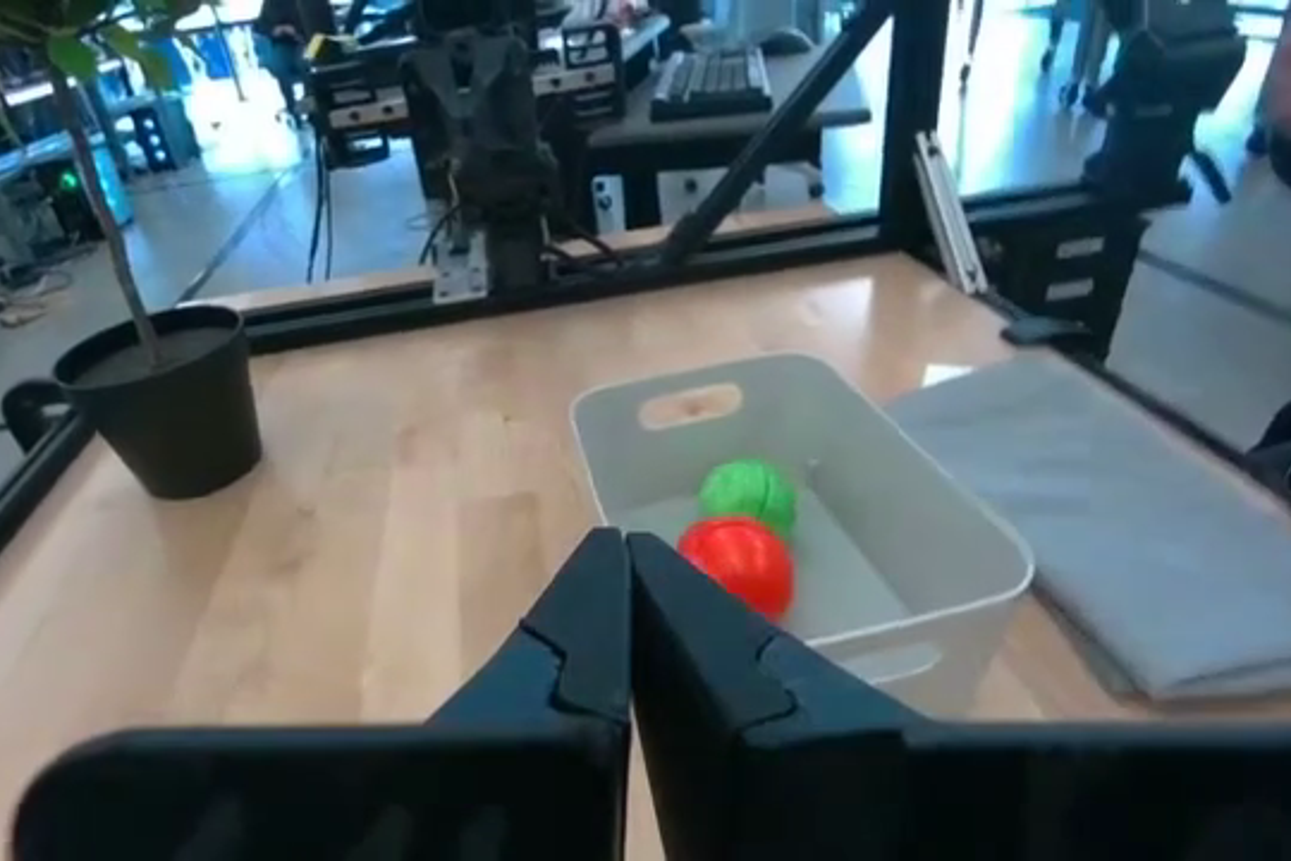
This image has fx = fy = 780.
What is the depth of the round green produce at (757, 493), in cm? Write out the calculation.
True span ≈ 4.5 cm
Edges: (705, 480), (795, 504)
Span in the image = √((795 − 705)² + (504 − 480)²) = 93 px
Distance from the camera = focal length × true span ÷ span in the image = 780 × 4.5 ÷ 93 = 37.7 cm
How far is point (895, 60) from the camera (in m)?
0.658
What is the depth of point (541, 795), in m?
0.036
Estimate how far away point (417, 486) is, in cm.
49.8
